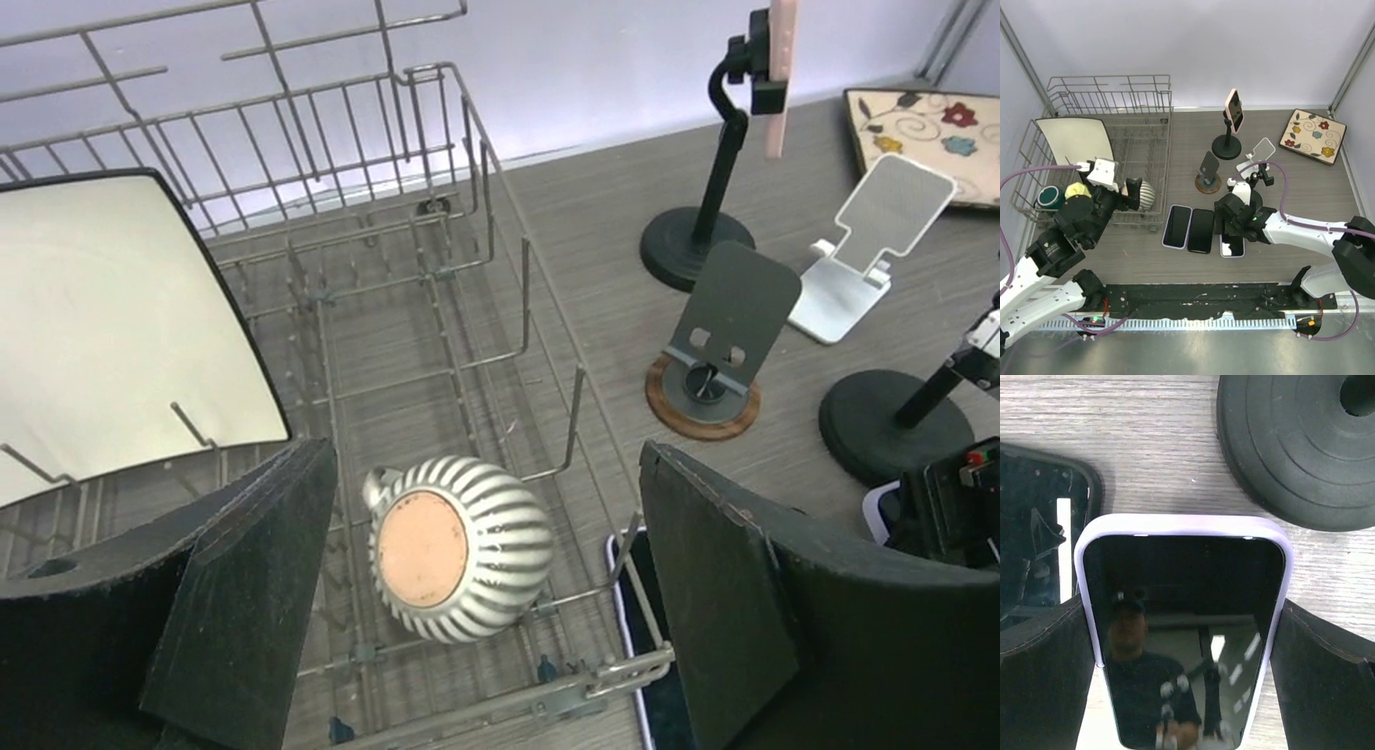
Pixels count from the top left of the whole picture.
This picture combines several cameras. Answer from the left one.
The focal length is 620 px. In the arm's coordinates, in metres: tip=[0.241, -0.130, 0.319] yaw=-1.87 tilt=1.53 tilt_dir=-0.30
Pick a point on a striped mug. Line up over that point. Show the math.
Striped mug: pixel (457, 547)
Spot straight below the gripper: (506, 694)
Error right in the picture ≈ -0.022 m
Error up in the picture ≈ 0.044 m
Picture right, in the arm's axes = (cos(yaw), sin(yaw)) = (cos(-1.87), sin(-1.87)) = (-0.295, -0.956)
Picture up, in the arm's axes = (-sin(yaw), cos(yaw)) = (0.956, -0.295)
Move = error right × picture right + error up × picture up = -0.022 × (-0.295, -0.956) + 0.044 × (0.956, -0.295) = (0.049, 0.008) m
Goal = tip + move = (0.241, -0.130) + (0.049, 0.008) = (0.290, -0.122) m
Distance to move = √(0.049² + 0.008²) = 0.050 m
Lined up already (within 0.02 m)? 0.050 ≥ 0.02, so no
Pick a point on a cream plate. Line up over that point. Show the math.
Cream plate: pixel (111, 329)
Spot straight below the gripper: (506, 694)
Error right in the picture ≈ -0.228 m
Error up in the picture ≈ 0.166 m
Picture right, in the arm's axes = (cos(yaw), sin(yaw)) = (cos(-1.87), sin(-1.87)) = (-0.295, -0.956)
Picture up, in the arm's axes = (-sin(yaw), cos(yaw)) = (0.956, -0.295)
Move = error right × picture right + error up × picture up = -0.228 × (-0.295, -0.956) + 0.166 × (0.956, -0.295) = (0.226, 0.169) m
Goal = tip + move = (0.241, -0.130) + (0.226, 0.169) = (0.467, 0.039) m
Distance to move = √(0.226² + 0.169²) = 0.282 m
Lined up already (within 0.02 m)? 0.282 ≥ 0.02, so no
